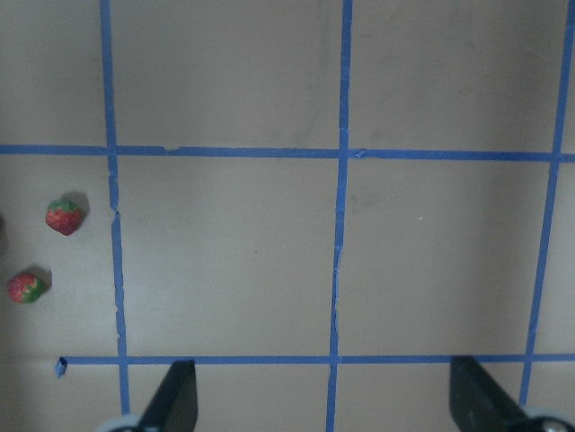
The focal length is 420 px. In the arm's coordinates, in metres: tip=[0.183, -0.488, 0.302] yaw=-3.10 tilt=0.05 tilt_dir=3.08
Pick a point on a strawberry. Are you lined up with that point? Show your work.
Strawberry: pixel (65, 218)
Going straight down, the gripper lands at: (288, 240)
Gap right in the picture ~ -0.225 m
Gap up in the picture ~ 0.034 m
Picture right, in the arm's axes = (cos(yaw), sin(yaw)) = (cos(-3.10), sin(-3.10)) = (-0.999, -0.042)
Picture up, in the arm's axes = (-sin(yaw), cos(yaw)) = (0.042, -0.999)
Move = gap right * picture right + gap up * picture up = -0.225 * (-0.999, -0.042) + 0.034 * (0.042, -0.999) = (0.226, -0.025) m
Goal = tip + move = (0.183, -0.488) + (0.226, -0.025) = (0.409, -0.513) m
Distance to move = sqrt(0.226**2 + (-0.025)**2) = 0.227 m
Lined up (within 0.02 m)? 0.227 >= 0.02, so no
